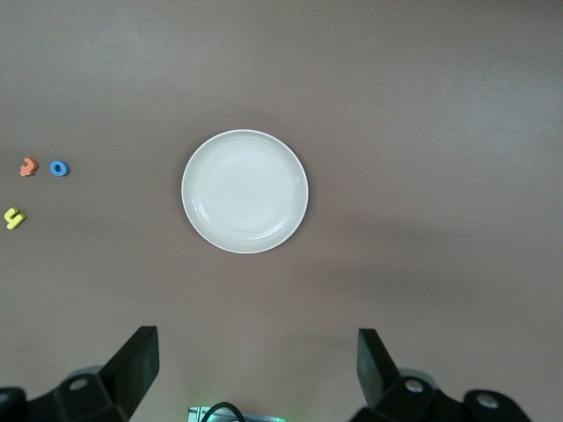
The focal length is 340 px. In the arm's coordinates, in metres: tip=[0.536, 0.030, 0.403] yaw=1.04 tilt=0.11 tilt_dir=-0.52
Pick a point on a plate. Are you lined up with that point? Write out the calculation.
Plate: at (244, 189)
Going straight down, the gripper lands at: (273, 193)
Gap right in the image ≈ -0.048 m
Gap up in the image ≈ 0.008 m
Image right, in the arm's axes = (cos(yaw), sin(yaw)) = (cos(1.04), sin(1.04)) = (0.506, 0.862)
Image up, in the arm's axes = (-sin(yaw), cos(yaw)) = (-0.862, 0.506)
Move = gap right * image right + gap up * image up = -0.048 * (0.506, 0.862) + 0.008 * (-0.862, 0.506) = (-0.031, -0.037) m
Goal = tip + move = (0.536, 0.030) + (-0.031, -0.037) = (0.505, -0.007) m
Length of the move = sqrt((-0.031)^2 + (-0.037)^2) = 0.048 m
Lined up (within 0.02 m)? 0.048 >= 0.02, so no
